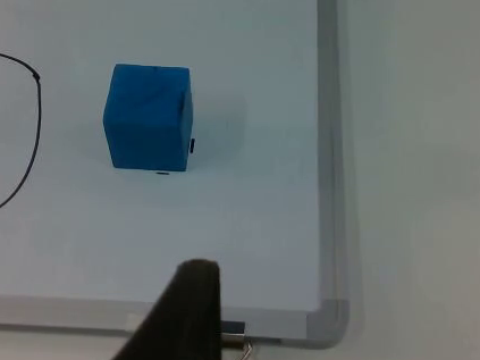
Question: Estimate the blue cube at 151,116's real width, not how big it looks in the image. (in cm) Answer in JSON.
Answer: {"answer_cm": 5.8}

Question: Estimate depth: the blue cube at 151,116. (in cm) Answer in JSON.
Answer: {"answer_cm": 42.7}

